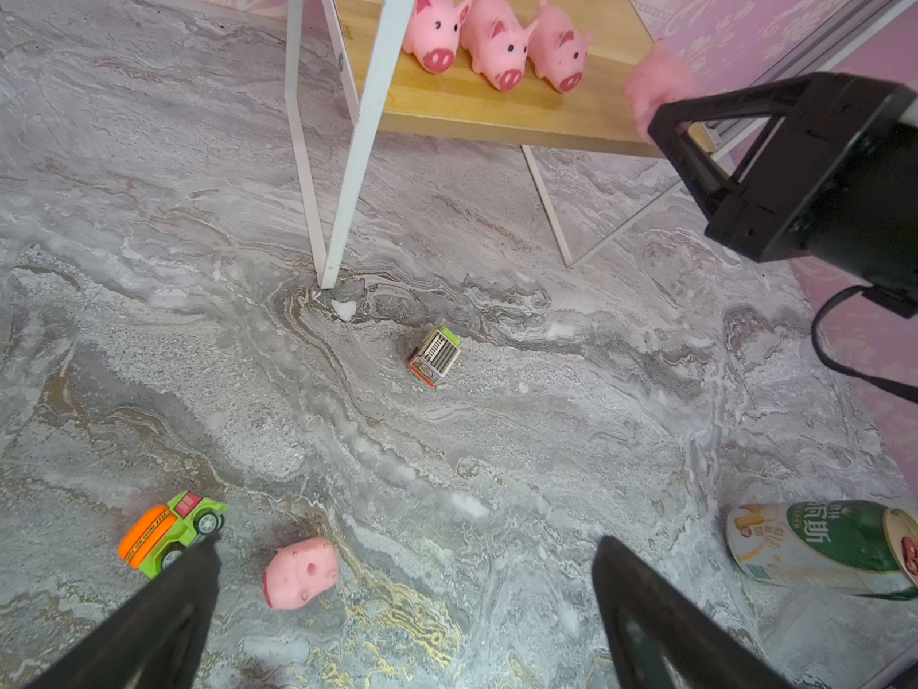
Shifting the gripper to the camera's left: is that moving closer to the orange-green truck located at (172, 533)? Answer in JSON.

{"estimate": "yes"}

In pixel coordinates with the origin at the top-left and y increasing downward, which has the smaller y value: the orange-green truck located at (172, 533) or the brown-green truck located at (433, 357)? Answer in JSON.

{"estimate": "the brown-green truck"}

If the robot grabbed the orange-green truck located at (172, 533) when it meant to grab the brown-green truck located at (433, 357), did it err to the right or left? Answer in JSON.

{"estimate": "left"}

